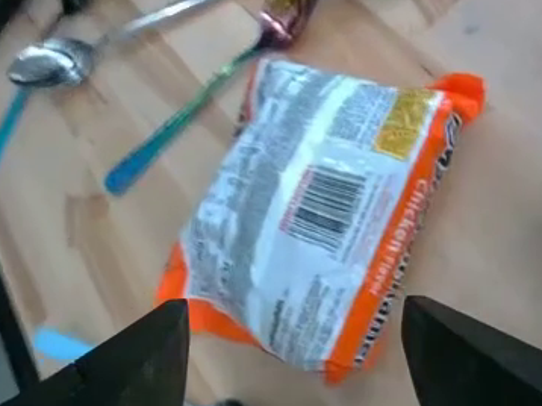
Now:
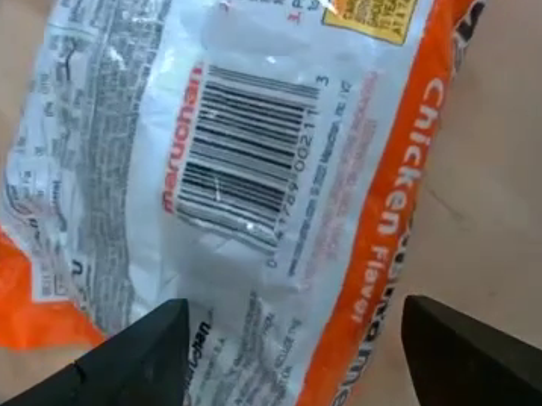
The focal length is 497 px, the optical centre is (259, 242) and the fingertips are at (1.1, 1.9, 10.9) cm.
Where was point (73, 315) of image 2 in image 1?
[206, 304]
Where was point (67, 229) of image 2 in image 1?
[223, 245]
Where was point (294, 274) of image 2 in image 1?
[344, 266]
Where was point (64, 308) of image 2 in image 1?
[197, 302]
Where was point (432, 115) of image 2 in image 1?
[421, 197]
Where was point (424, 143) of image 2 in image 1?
[415, 209]
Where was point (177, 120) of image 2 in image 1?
[297, 187]
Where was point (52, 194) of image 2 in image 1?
[220, 226]
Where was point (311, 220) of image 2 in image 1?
[356, 236]
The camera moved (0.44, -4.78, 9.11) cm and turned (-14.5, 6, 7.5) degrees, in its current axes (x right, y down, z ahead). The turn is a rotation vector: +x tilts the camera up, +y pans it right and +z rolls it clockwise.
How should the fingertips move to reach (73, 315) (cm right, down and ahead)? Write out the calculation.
Same point in image 1: (206, 304)
Lens distortion: small
Corrected for the turn = (206, 304) rotated by (14.5, -6, -7.5) degrees = (153, 188)
Disparity in y = 188 − 315 = -127 px
Pixels from centre = 188 − 242 = -54 px
Depth = (focal length × move down − pixels from centre × move ahead) ÷ disparity = (497 × (-4.78) − (-54) × 9.11) ÷ (-127) = (-2375.66 − (-491.94)) ÷ (-127) = -1883.72 ÷ (-127) = 14.8 cm
Right of the camera = (x − centre x) × depth ÷ focal length = (73 − 259) × 14.8 ÷ 497 = -5.5 cm
Down from the camera = (y − centre y) × depth ÷ focal length = (315 − 242) × 14.8 ÷ 497 = 2.2 cm
Offset = (right, down, depth) − fingertips = (-5.5, 2.2, 14.8) − (1.1, 1.9, 10.9) = (-6.6, 0.3, 3.9) cm
Between the fingers? no
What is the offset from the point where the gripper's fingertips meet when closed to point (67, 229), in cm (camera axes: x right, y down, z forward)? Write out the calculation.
Same point in image 1: (223, 245)
Lens distortion: small
Corrected for the turn = (223, 245) rotated by (14.5, -6, -7.5) degrees = (160, 125)
Disparity in y = 125 − 229 = -104 px
Pixels from centre = 125 − 242 = -117 px
Depth = (focal length × move down − pixels from centre × move ahead) ÷ disparity = (497 × (-4.78) − (-117) × 9.11) ÷ (-104) = (-2375.66 − (-1065.87)) ÷ (-104) = -1309.79 ÷ (-104) = 12.6 cm
Right of the camera = (x − centre x) × depth ÷ focal length = (67 − 259) × 12.6 ÷ 497 = -4.9 cm
Down from the camera = (y − centre y) × depth ÷ focal length = (229 − 242) × 12.6 ÷ 497 = -0.3 cm
Offset = (right, down, depth) − fingertips = (-4.9, -0.3, 12.6) − (1.1, 1.9, 10.9) = (-6.0, -2.2, 1.7) cm
Between the fingers? no
